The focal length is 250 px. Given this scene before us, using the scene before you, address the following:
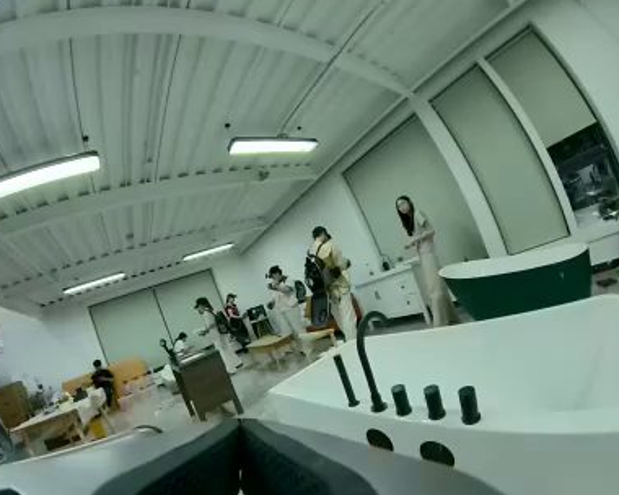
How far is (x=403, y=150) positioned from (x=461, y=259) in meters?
1.688

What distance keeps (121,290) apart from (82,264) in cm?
121.1

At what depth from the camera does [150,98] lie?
1.645 metres

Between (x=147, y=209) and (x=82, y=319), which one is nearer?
(x=147, y=209)

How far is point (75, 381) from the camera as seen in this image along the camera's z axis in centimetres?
301.7

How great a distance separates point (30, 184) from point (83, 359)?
14.404 ft

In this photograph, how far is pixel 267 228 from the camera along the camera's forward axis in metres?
5.934

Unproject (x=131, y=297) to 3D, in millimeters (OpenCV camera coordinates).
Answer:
(-3707, 949, 4173)

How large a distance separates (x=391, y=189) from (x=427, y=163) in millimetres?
658

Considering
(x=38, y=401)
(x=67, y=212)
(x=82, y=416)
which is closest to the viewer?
(x=82, y=416)

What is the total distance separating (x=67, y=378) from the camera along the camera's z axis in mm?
2962

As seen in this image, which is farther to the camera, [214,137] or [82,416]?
[214,137]

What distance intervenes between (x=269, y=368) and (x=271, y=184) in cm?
317.0

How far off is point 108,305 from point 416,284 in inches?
220.26

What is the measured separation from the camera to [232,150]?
238.2cm

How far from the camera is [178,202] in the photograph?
3319 millimetres

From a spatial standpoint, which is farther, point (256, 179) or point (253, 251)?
point (253, 251)

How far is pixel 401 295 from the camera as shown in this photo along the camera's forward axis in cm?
334.1

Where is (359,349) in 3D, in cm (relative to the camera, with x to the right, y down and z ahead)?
(16.0, 29.9, 71.4)

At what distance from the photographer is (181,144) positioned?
2.332 metres

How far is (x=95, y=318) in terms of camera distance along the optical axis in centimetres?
362.0

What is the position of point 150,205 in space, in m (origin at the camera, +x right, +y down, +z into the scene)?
(-2.157, -0.665, 2.976)

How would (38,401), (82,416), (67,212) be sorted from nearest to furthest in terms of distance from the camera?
(82,416), (67,212), (38,401)
